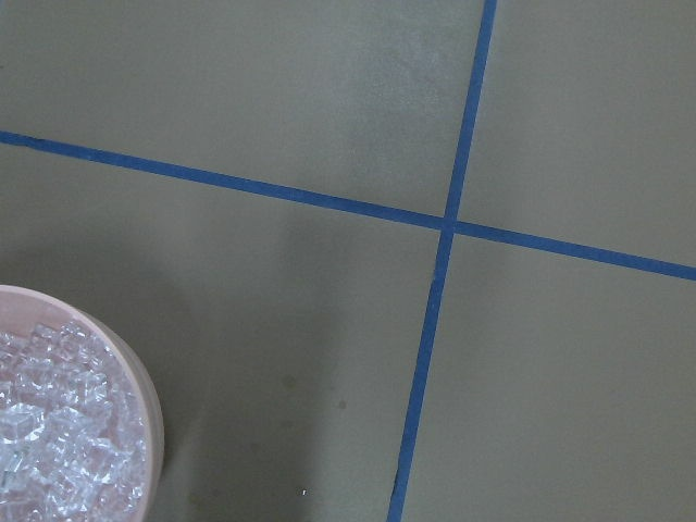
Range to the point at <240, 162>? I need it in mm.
397 millimeters.

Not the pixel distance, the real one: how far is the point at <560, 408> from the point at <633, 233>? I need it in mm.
145 millimeters.

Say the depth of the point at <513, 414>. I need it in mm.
371 millimeters.

